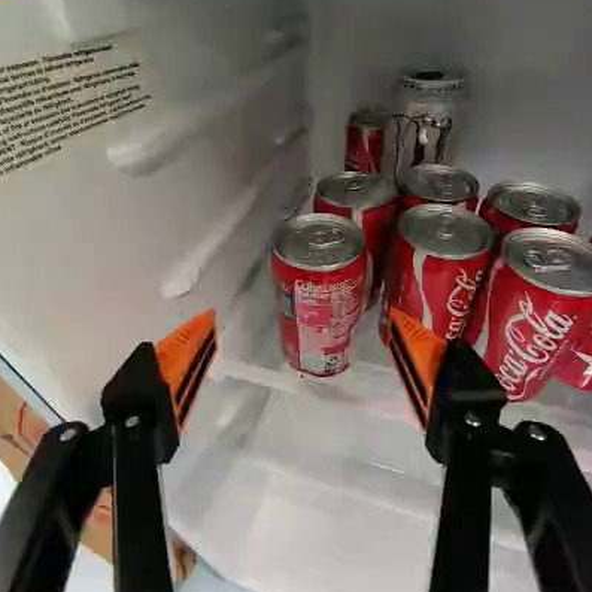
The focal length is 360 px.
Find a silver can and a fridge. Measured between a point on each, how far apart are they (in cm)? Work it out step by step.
Silver can: at (428, 97), depth ≈ 27.6 cm
Fridge: at (73, 137), depth ≈ 13.5 cm
Difference in the image plane ≈ 20.3 cm
Depth difference = 27.6 - 13.5 = 14.1 cm
Total distance = sqrt(difference in the image plane^2 + depth difference^2) = sqrt(20.3^2 + 14.1^2) = 24.7 cm
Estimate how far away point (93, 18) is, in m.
0.133
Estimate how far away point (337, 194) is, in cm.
24.2
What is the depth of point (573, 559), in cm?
8.1
